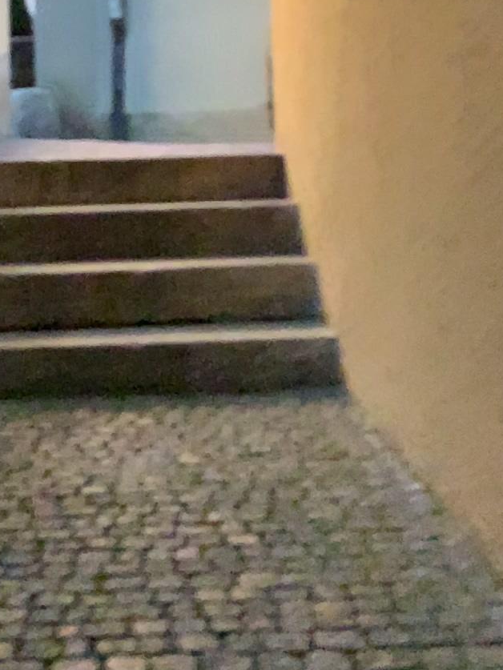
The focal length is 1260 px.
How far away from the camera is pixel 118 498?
2702mm

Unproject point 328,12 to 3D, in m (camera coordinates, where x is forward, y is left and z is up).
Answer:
(3.14, -0.20, 0.82)

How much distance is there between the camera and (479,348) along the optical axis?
2.09 metres

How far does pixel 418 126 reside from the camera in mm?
2379

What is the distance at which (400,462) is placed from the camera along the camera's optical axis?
2853mm

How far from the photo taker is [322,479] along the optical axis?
9.28 ft

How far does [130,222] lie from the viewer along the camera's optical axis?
4.30 meters

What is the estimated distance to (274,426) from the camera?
10.7 feet

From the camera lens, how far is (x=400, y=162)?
2528mm

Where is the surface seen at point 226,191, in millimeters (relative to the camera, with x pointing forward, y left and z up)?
(4380, 86, 500)

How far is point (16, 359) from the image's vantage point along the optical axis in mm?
3567
